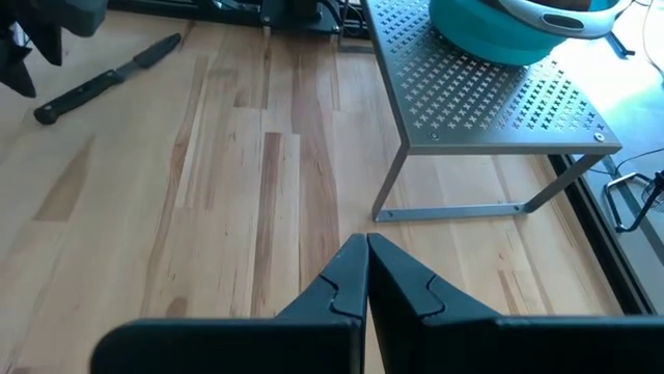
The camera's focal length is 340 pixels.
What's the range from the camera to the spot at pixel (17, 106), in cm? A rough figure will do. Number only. 39
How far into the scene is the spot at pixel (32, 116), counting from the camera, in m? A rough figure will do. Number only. 0.38
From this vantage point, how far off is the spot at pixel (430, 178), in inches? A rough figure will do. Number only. 17
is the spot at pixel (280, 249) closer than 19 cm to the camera nope
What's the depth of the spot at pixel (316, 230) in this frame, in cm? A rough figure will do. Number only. 37
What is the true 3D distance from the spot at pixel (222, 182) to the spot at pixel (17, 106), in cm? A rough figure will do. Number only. 26
